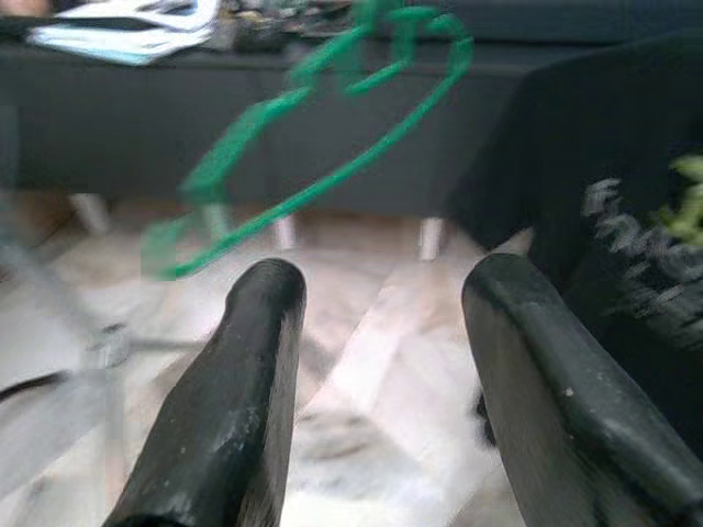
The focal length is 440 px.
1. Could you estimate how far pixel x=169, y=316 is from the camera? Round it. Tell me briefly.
Looks like 94 cm.
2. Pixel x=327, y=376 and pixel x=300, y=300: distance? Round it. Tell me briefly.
About 78 cm apart.
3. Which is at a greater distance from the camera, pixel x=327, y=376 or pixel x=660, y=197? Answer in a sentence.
Pixel x=327, y=376 is the more distant one.
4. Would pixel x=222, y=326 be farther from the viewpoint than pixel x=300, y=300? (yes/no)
No
